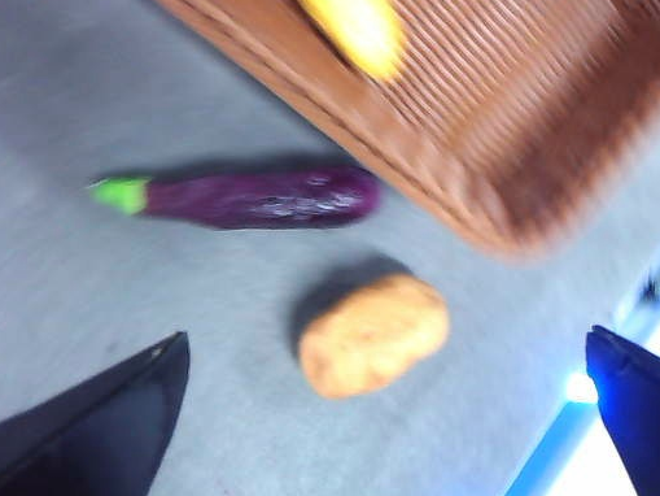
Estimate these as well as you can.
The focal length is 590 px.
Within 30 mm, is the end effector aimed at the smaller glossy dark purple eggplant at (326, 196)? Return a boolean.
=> False
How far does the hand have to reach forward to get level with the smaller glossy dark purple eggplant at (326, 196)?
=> 8.9 in more.
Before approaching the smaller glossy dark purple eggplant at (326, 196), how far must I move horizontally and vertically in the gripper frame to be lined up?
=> You'd move 1.5 in left and 1.3 in down.
